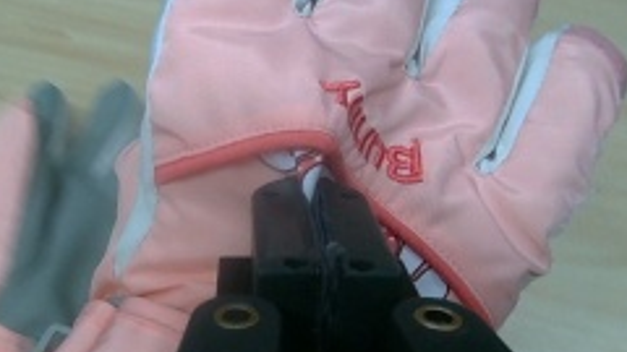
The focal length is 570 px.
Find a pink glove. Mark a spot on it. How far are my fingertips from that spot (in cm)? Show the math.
Where the fingertips would meet: at (292, 236), depth ≈ 11.2 cm
Pink glove: at (364, 69), depth ≈ 13.2 cm
Forward = object depth - fingertip depth = 13.2 - 11.2 = 2.0 cm
Right of the fingertips ≈ 1.8 cm
Down from the fingertips ≈ -3.8 cm
Distance = sqrt(forward^2 + right^2 + down^2) = sqrt(2.0^2 + 1.8^2 + (-3.8)^2) = 4.7 cm
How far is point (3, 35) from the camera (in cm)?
38.5
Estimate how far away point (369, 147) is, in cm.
13.2
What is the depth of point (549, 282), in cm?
25.7
